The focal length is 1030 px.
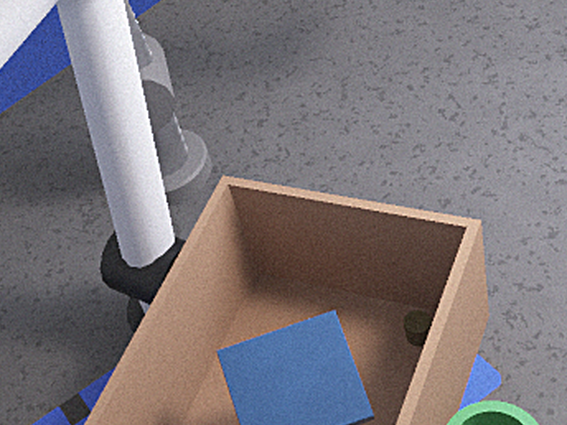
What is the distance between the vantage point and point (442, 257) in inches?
44.68

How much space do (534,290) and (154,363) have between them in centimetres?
44.9

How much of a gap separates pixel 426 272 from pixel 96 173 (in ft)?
1.804

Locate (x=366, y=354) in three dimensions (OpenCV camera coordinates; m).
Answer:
(0.095, 0.163, 1.198)

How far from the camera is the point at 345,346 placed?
103.5 cm

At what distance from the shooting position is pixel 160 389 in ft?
3.664

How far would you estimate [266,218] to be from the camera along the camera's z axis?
1206 mm

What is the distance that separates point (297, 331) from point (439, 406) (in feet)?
0.514

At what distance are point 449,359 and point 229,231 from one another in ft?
1.000

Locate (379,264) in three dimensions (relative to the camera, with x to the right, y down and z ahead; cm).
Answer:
(10.9, 5.9, 119.0)

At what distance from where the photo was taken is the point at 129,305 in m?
1.268

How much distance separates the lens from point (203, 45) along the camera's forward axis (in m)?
1.635

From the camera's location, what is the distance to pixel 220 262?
3.937 feet

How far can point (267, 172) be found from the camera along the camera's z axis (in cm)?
142.3
